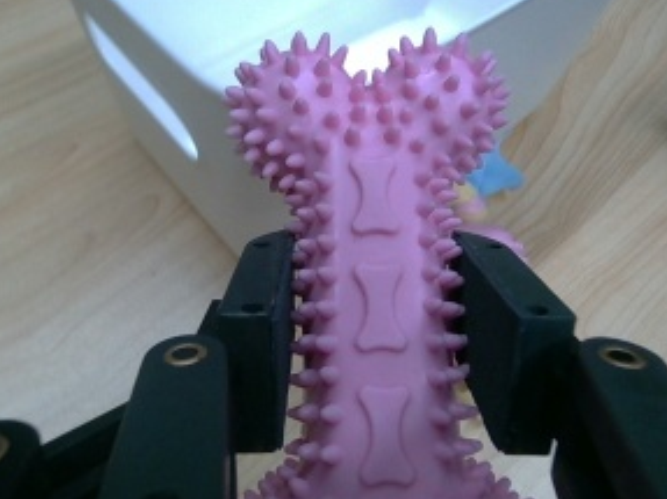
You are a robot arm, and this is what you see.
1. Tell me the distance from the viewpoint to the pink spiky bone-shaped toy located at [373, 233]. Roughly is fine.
I'd say 3 in.
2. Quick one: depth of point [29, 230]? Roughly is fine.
The camera is 11 in from point [29, 230].
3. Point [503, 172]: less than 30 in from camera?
Yes.
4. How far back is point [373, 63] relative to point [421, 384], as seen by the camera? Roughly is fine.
by 11 in
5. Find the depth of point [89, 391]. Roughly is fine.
Approximately 10 in.
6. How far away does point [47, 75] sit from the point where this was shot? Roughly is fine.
Somewhere near 13 in.
